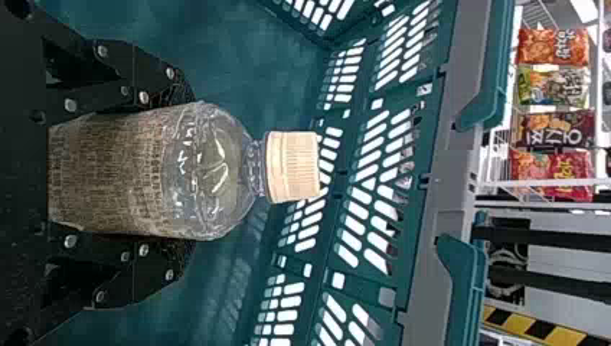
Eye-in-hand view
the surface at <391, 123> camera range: 28.3 cm.
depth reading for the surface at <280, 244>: 36.2 cm.
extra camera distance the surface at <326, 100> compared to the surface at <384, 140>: 11.6 cm.
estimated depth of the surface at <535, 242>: 100.9 cm.
